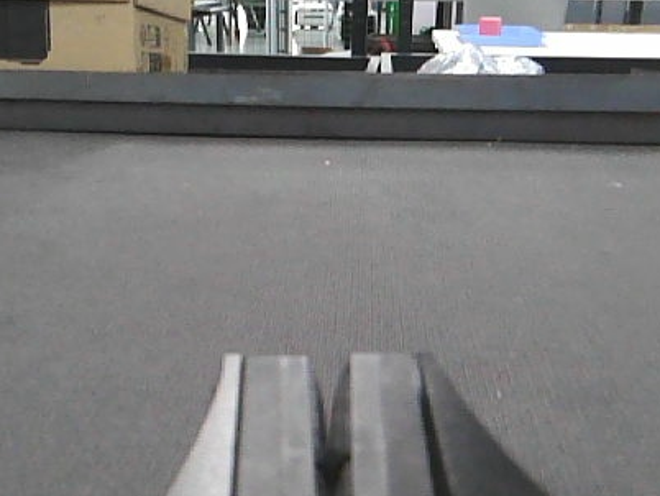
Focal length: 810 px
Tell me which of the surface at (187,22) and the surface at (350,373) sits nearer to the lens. The surface at (350,373).
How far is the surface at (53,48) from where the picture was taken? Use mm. 1008 mm.
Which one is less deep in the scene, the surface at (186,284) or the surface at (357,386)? The surface at (357,386).
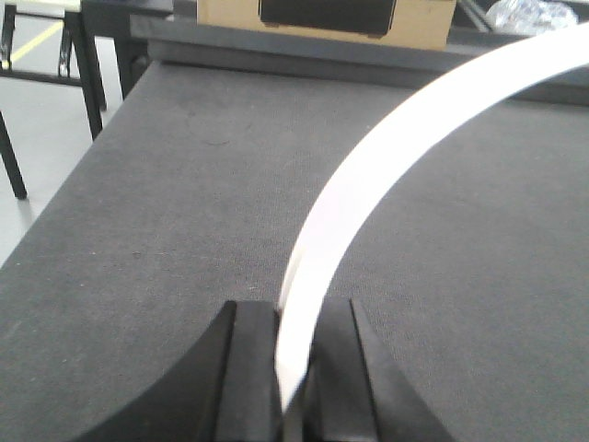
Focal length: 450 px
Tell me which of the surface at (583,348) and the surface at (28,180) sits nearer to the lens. The surface at (583,348).
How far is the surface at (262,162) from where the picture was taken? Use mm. 645 mm.
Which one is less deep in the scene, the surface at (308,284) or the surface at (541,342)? The surface at (308,284).
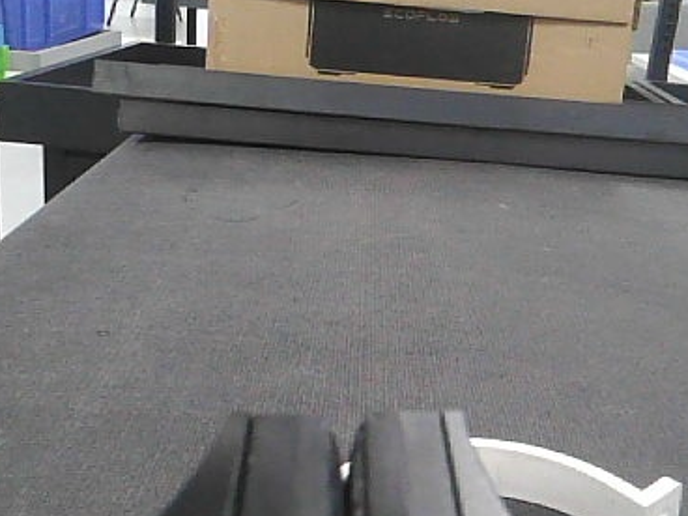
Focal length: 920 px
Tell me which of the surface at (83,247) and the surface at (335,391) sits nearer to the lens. The surface at (335,391).
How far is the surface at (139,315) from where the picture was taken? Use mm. 573 mm.
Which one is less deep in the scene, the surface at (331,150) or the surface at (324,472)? The surface at (324,472).
